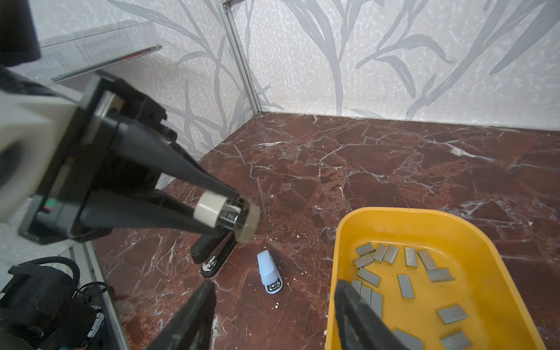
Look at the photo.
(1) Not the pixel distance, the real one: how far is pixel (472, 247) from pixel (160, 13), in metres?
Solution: About 0.865 metres, straight-line.
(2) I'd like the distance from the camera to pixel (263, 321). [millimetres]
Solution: 285 millimetres from the camera.
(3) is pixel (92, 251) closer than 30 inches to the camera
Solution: yes
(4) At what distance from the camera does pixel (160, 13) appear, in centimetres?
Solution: The camera is 58.9 centimetres from pixel (160, 13).
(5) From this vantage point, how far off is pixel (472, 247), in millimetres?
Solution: Roughly 242 millimetres.
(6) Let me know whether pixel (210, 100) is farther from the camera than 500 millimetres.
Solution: yes
